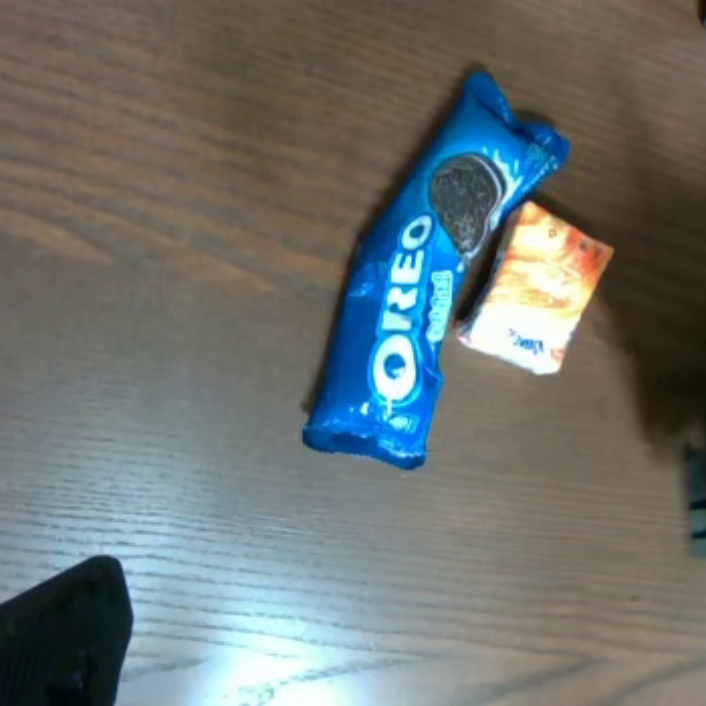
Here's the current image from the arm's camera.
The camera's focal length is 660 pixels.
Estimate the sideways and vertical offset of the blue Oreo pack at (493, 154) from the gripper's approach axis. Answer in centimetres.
Move the gripper 2.6 centimetres to the right and 2.6 centimetres up.
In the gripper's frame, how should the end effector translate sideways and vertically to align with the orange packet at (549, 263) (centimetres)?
The sideways and vertical offset from the gripper's axis to the orange packet at (549, 263) is 5.4 centimetres to the right and 2.3 centimetres down.
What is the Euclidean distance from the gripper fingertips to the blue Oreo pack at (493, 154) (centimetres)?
It's 25.0 centimetres.
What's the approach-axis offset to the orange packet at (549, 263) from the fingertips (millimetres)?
It's 234 millimetres.
